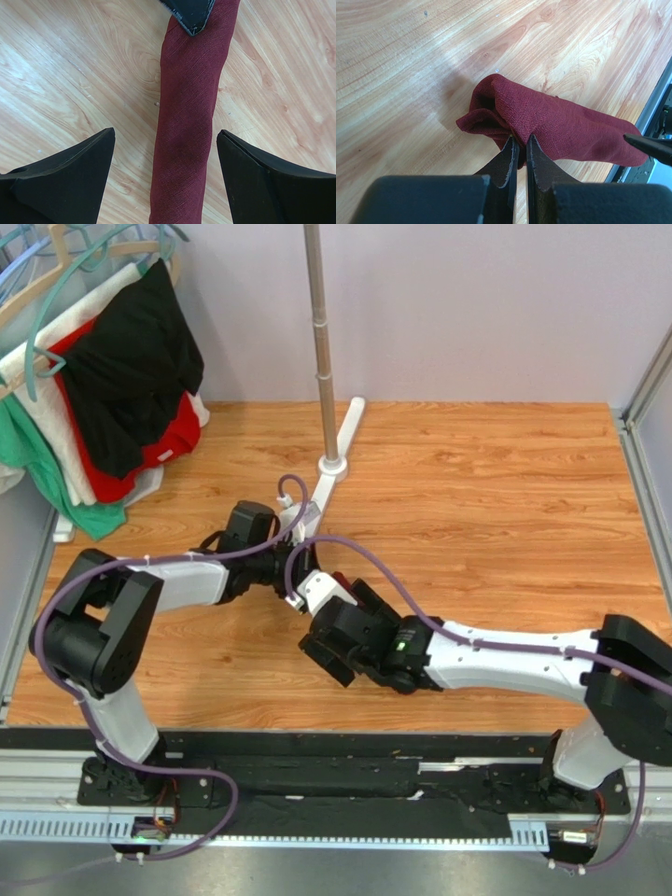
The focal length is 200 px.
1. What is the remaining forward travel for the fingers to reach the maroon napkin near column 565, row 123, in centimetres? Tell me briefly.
Around 1.6 centimeters forward.
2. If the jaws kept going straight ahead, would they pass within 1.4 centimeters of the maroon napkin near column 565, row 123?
Nope
